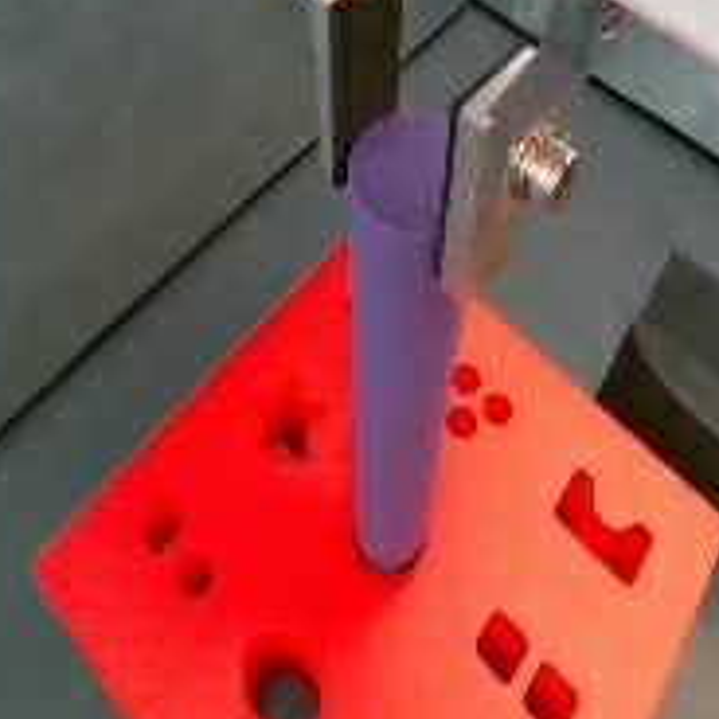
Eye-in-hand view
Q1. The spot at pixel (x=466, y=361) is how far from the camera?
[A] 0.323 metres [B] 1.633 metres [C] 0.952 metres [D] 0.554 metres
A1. A

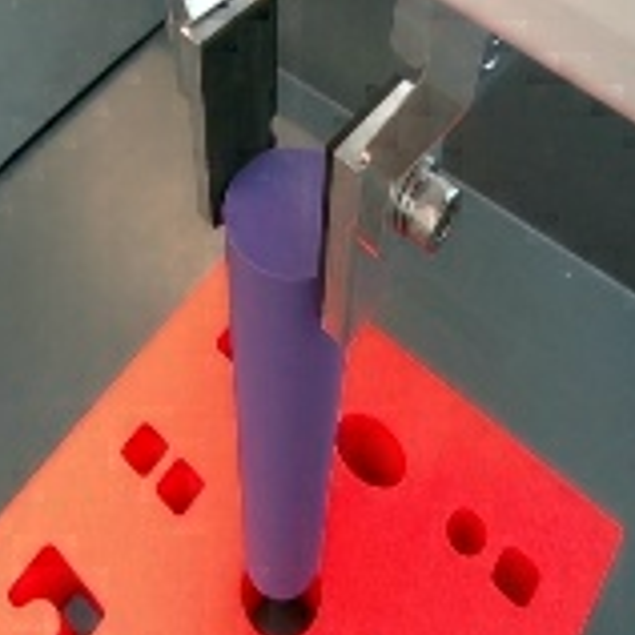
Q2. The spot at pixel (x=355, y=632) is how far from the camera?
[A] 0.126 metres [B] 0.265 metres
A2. B

